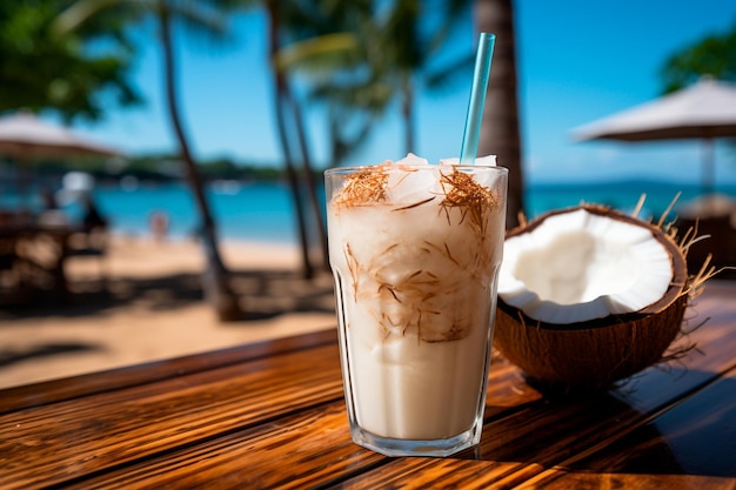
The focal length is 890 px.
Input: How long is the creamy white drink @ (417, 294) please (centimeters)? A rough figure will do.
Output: 13 cm
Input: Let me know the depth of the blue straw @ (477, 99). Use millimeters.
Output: 427 mm
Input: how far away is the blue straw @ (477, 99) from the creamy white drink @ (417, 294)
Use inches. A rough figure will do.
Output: 4 in
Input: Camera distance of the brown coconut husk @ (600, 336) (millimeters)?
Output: 442 mm
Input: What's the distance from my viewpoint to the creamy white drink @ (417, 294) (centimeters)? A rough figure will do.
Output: 40 cm
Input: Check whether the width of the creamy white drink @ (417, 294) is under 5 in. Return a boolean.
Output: true
